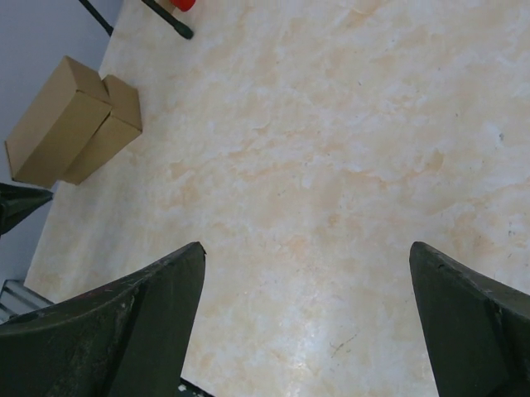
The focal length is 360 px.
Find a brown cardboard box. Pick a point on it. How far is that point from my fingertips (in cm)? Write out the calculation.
Where the fingertips would meet: at (307, 250), depth ≈ 14.9 cm
Brown cardboard box: at (66, 113), depth ≈ 50.1 cm
Forward = object depth − fingertip depth = 50.1 − 14.9 = 35.2 cm
Right of the fingertips ≈ -35.0 cm
Down from the fingertips ≈ -14.4 cm
Total distance = √(forward² + right² + down²) = √(35.2² + (-35.0)² + (-14.4)²) = 51.7 cm
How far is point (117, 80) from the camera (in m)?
0.567
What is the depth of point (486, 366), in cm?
8.4
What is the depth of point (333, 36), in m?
0.424
